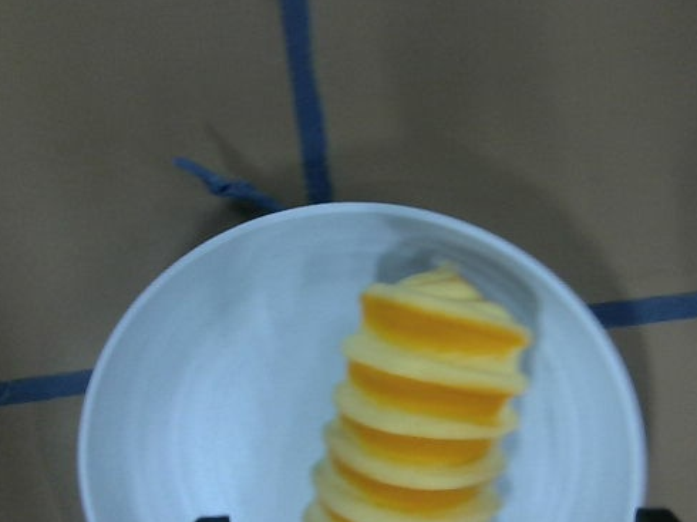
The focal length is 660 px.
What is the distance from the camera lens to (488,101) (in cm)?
22.8

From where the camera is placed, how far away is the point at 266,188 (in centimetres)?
24.3

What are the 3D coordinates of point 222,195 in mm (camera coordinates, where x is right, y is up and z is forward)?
(-45, 23, 239)

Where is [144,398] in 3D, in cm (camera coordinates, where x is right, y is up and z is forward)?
(-7.6, -5.2, 24.9)

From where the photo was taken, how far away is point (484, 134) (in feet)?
0.76

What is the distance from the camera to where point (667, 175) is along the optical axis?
225 mm

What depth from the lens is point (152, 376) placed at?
0.808 ft

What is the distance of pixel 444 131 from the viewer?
232 millimetres

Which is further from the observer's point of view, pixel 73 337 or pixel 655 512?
pixel 73 337

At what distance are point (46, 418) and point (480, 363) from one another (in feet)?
0.59

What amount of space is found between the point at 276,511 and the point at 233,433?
0.04 m

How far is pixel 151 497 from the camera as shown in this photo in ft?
0.84

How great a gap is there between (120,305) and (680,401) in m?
0.21

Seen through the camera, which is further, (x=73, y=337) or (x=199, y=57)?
(x=73, y=337)

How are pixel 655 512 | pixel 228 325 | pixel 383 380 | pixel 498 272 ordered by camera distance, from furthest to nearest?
pixel 228 325, pixel 498 272, pixel 383 380, pixel 655 512

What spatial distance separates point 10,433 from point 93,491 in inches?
2.24

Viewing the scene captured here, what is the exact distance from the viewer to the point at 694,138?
22.1 centimetres

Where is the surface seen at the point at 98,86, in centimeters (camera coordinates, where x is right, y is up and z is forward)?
(-8.9, 6.2, 24.4)

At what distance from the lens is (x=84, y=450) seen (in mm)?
239

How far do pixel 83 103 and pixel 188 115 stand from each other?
0.04 m

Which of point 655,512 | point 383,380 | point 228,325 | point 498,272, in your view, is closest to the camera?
point 655,512

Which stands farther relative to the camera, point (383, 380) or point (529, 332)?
point (529, 332)

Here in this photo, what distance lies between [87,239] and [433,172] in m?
0.13
